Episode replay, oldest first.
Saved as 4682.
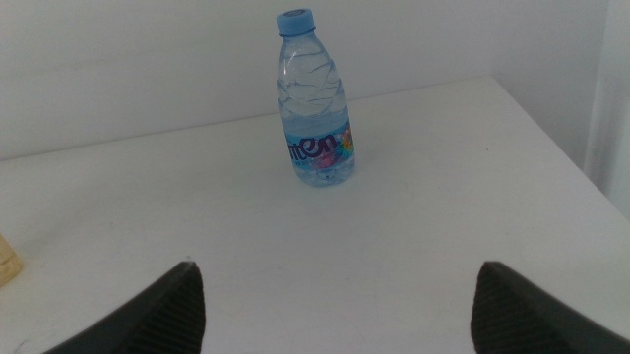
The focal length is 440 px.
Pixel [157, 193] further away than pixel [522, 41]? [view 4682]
No.
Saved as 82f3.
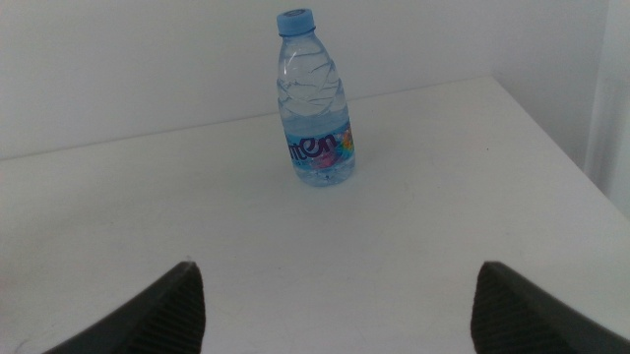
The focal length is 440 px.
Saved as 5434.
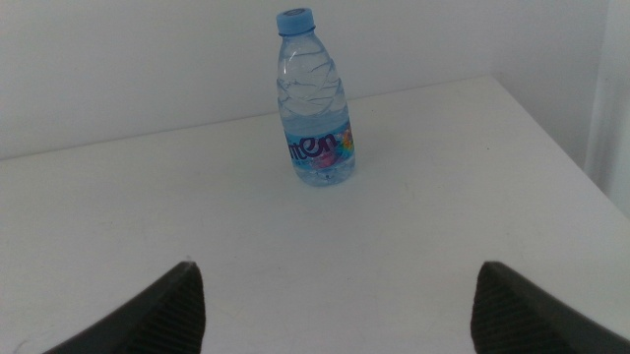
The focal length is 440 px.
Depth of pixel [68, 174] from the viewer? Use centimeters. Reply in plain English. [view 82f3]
Looks like 59.2 centimetres.
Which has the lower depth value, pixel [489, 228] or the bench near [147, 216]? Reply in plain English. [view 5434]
Pretty sure it's pixel [489, 228].
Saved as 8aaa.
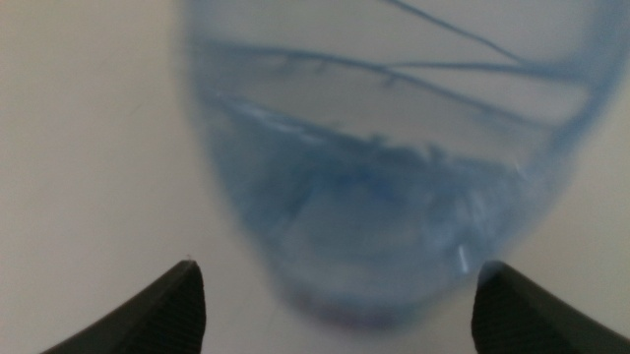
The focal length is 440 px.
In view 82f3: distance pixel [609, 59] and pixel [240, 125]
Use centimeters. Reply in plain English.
That's roughly 51.2 centimetres.
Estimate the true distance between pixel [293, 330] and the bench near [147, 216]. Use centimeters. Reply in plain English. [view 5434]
Approximately 23.3 centimetres.
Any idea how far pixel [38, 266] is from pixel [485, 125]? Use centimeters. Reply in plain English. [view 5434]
I get 49.0 centimetres.
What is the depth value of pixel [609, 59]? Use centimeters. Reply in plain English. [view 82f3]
I'd estimate 60.4 centimetres.
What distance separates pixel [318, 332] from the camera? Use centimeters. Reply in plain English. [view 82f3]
It's 30.7 centimetres away.
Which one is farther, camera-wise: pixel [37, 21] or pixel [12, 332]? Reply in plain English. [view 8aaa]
Probably pixel [37, 21].
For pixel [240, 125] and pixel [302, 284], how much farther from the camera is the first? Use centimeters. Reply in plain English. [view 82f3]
About 28.8 centimetres further away.
